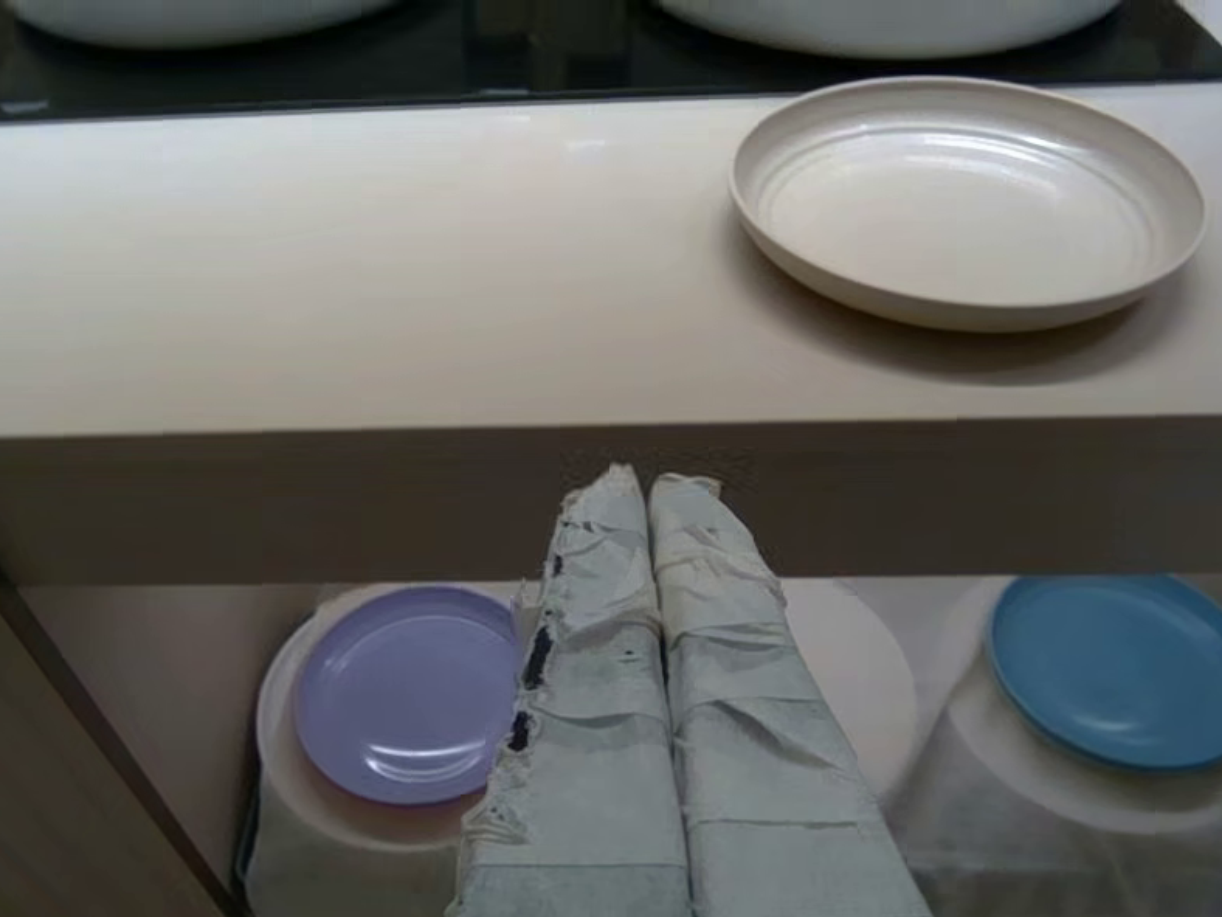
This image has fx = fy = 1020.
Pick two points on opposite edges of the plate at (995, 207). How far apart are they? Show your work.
Actual span ≈ 19.8 cm
Edge pixels: (731, 181), (1204, 228)
Span in the image = √((1204 − 731)² + (228 − 181)²) = 475 px
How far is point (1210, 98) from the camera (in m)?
0.545
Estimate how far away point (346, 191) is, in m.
0.514
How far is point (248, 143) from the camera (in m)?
0.553
